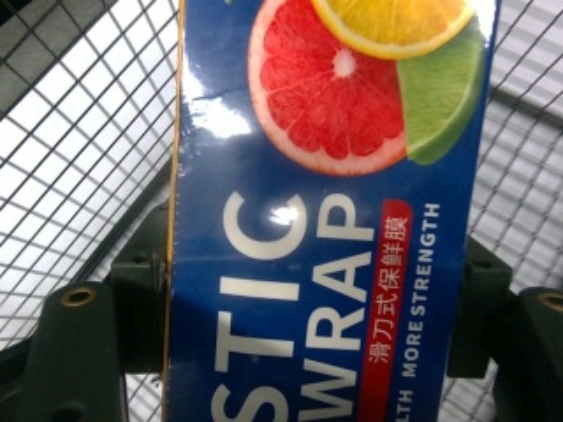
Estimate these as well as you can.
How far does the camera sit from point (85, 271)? 20.2 cm
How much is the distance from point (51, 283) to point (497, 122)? 26.0 cm
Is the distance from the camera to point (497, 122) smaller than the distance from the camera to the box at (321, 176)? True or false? false
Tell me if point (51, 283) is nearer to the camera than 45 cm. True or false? true
